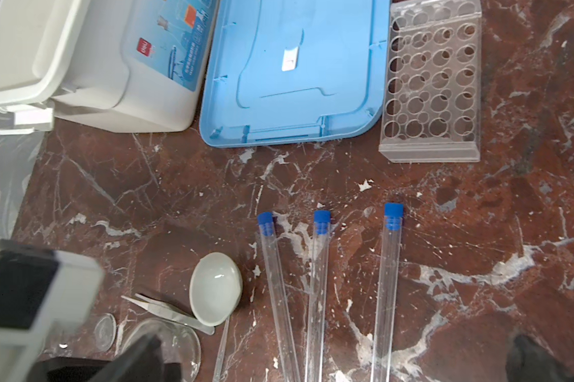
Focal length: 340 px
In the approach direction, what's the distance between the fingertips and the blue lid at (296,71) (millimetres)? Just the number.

331

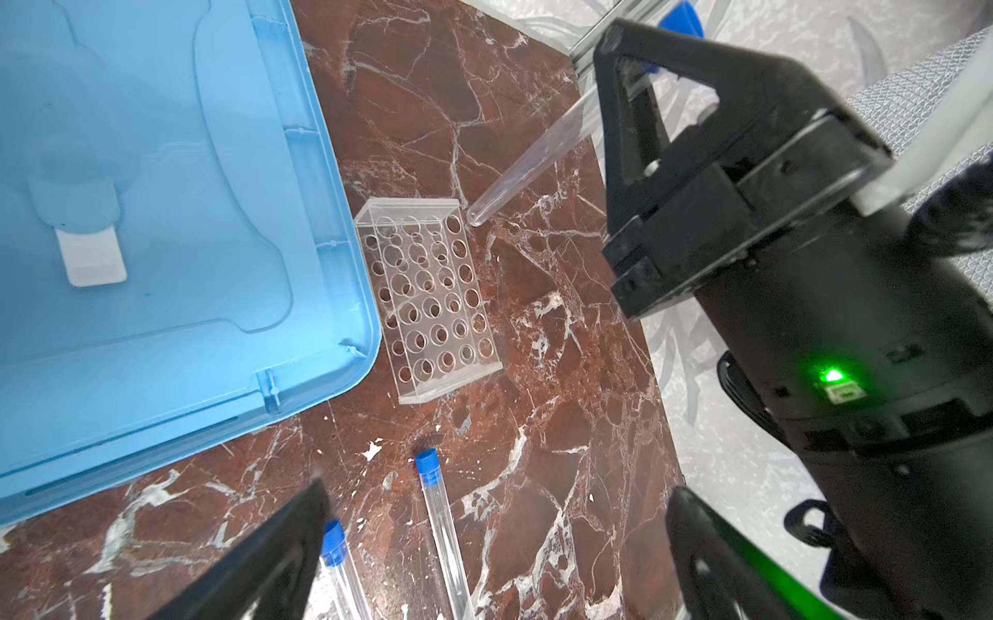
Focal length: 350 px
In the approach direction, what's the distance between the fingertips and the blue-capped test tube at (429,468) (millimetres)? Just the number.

112

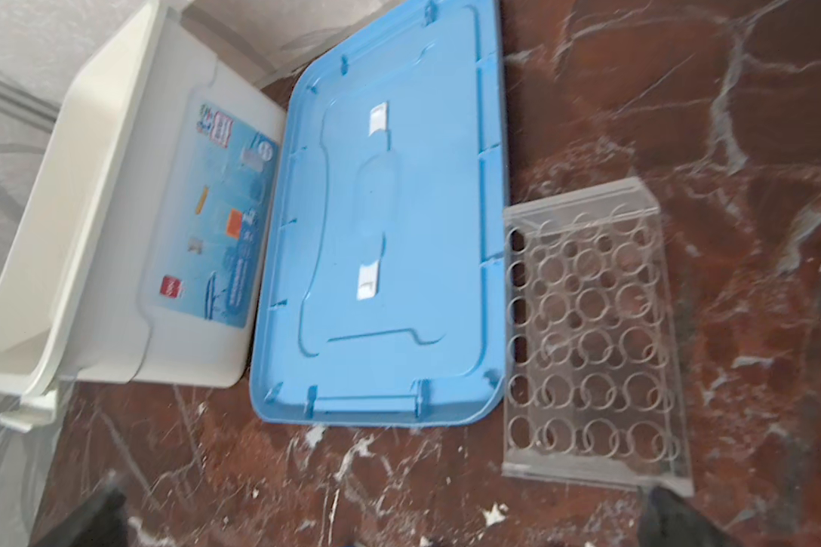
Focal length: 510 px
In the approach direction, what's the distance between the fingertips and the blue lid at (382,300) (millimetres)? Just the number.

254

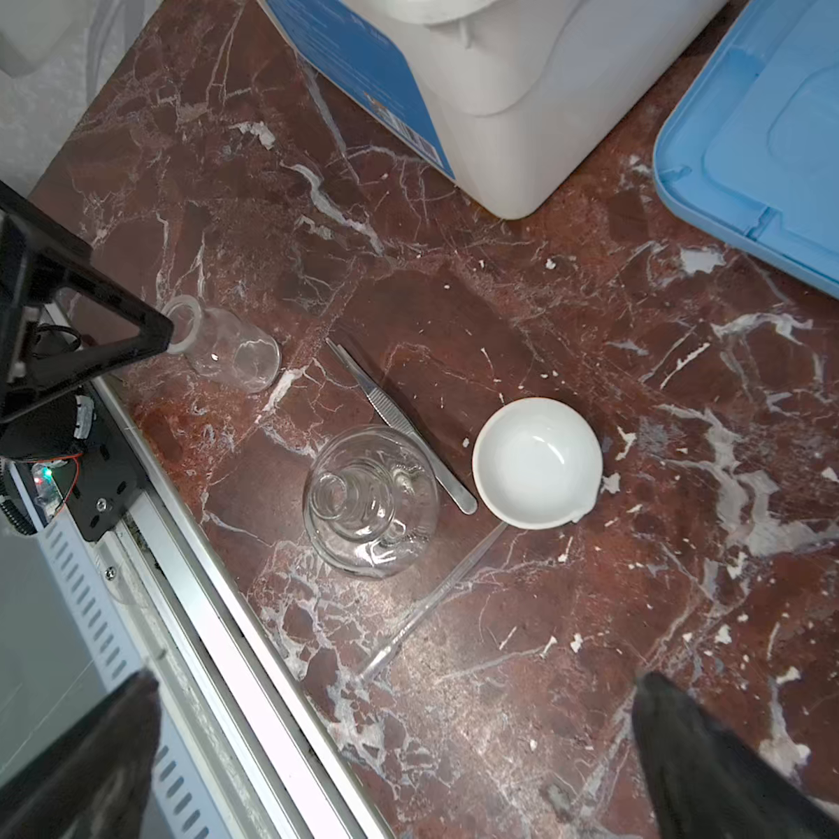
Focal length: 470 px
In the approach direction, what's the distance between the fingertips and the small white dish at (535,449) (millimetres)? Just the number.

163

